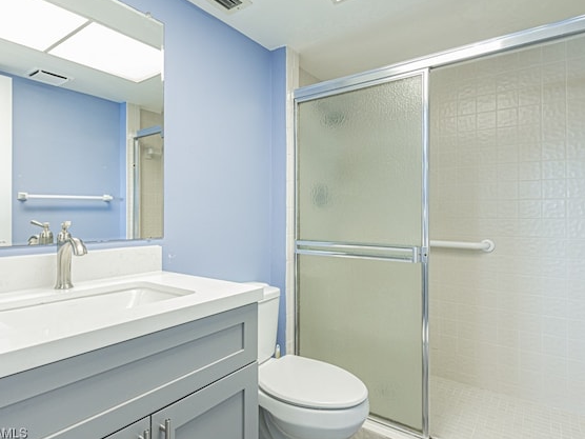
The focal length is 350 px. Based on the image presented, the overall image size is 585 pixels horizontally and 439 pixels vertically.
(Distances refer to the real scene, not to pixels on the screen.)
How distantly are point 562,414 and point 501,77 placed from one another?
6.60 ft

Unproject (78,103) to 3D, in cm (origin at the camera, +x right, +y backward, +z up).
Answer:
(-79, -131, 43)

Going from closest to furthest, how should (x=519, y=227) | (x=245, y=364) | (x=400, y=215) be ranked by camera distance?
(x=245, y=364), (x=400, y=215), (x=519, y=227)

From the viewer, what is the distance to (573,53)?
6.55 ft

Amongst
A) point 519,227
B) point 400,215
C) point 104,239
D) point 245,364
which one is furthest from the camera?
point 519,227

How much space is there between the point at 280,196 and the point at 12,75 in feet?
4.44

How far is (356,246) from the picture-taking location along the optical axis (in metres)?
1.91

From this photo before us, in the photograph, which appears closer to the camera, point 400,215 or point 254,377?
point 254,377

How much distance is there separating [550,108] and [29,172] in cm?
259

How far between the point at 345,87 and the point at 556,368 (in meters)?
2.02

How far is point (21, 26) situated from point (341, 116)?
1424 mm

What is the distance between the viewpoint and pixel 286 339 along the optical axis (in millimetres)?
2135

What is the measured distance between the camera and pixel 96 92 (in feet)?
4.47

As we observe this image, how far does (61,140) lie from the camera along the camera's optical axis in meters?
1.26

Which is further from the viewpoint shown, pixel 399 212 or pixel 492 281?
pixel 492 281

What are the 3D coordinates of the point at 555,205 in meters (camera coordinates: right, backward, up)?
(1.52, -2.03, 0.08)

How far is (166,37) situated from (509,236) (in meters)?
2.21

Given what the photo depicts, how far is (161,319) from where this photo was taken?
0.84 meters

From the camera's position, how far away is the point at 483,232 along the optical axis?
2277 mm

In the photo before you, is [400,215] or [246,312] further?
[400,215]

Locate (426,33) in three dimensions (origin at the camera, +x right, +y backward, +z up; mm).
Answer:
(760, -1991, 1053)

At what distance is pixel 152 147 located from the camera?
152 centimetres

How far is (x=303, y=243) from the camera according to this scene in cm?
214
